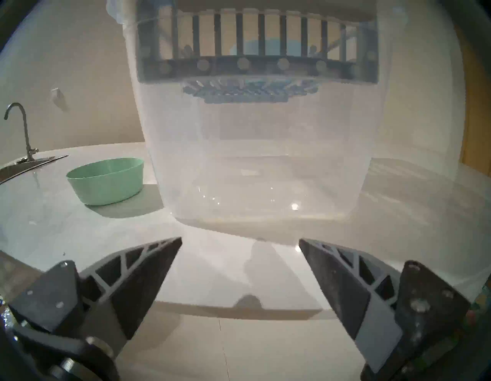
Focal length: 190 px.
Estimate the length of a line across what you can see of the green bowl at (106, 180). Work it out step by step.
True span ≈ 9.9 cm
Opposite edges: (74, 190), (143, 172)
Apparent span = sqrt((143 - 74)^2 + (190 - 172)^2) = 71 px
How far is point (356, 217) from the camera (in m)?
0.212
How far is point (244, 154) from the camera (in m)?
0.177
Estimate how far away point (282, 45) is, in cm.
13.6
